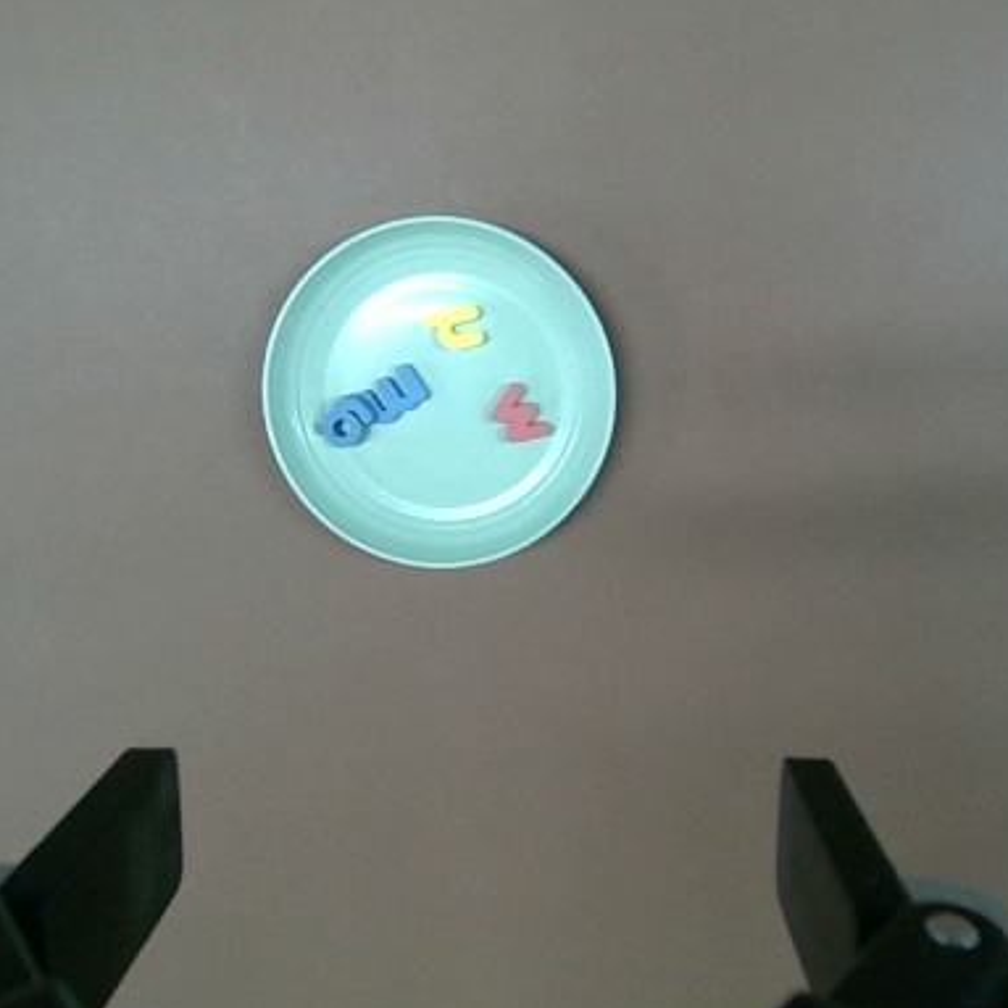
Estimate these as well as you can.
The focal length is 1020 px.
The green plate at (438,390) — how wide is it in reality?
That'd be about 0.200 m.
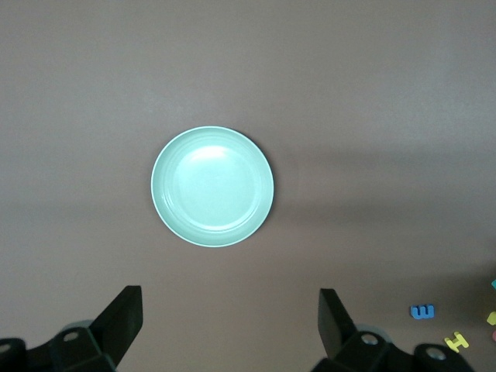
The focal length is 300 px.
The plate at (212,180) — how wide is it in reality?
That'd be about 0.199 m.
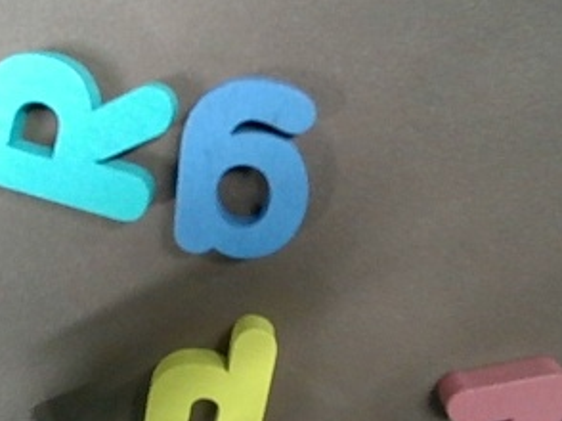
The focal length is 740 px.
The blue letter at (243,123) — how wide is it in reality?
That'd be about 0.022 m.
